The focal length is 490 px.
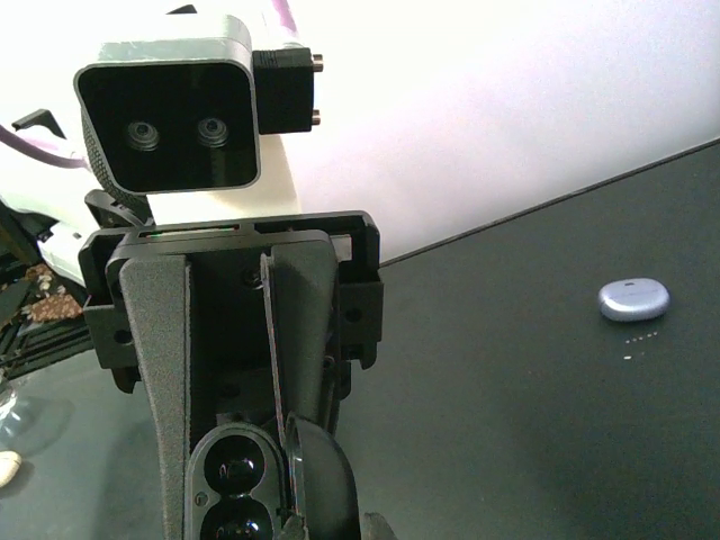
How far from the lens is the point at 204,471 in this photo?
0.11 meters

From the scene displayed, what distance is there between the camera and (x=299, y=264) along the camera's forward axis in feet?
0.47

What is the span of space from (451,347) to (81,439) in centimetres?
47.4

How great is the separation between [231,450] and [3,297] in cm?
115.9

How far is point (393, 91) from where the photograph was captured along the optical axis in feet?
2.08

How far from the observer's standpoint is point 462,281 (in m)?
0.63

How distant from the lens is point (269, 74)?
12.5 cm

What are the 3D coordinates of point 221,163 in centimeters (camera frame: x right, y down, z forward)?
(-3.9, -3.0, 13.3)

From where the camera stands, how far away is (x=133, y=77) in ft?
0.36

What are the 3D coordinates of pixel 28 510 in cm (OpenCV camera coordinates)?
(-37.9, 27.5, 52.4)

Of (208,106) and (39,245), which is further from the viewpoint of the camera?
(39,245)

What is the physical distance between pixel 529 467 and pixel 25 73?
673mm

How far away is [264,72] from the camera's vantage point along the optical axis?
0.12 m

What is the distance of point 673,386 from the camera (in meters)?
0.45

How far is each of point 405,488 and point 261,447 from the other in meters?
0.36

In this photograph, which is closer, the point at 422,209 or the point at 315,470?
the point at 315,470

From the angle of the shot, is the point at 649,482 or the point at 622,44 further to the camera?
the point at 622,44
